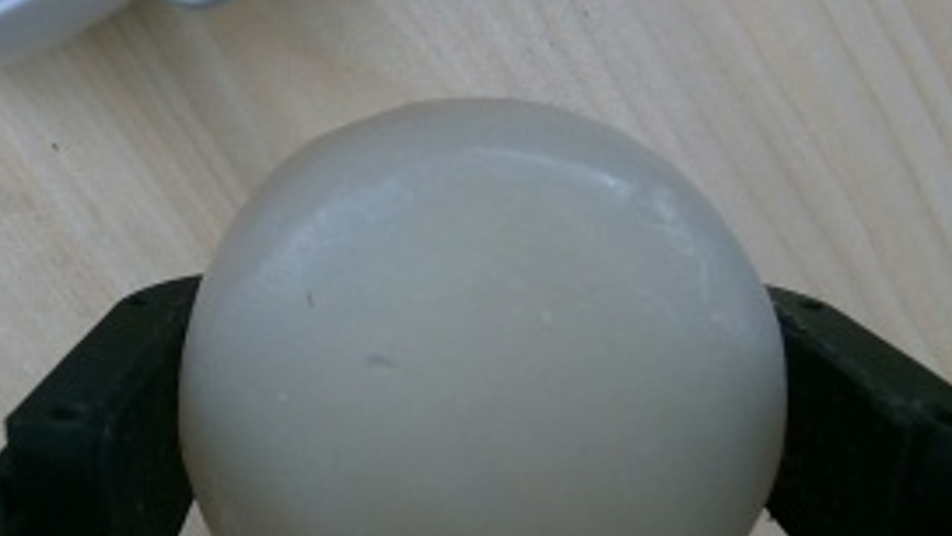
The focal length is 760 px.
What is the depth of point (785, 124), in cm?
18.0
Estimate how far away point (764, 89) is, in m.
0.178
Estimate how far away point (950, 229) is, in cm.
18.9
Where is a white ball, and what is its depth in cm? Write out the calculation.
Pixel: (484, 369)
Edges: (183, 395), (782, 395)
Apparent size = 782 - 183 = 599 px
Real size ~ 6.1 cm
Distance = focal length * real size / apparent size = 760 * 6.1 / 599 = 7.7 cm
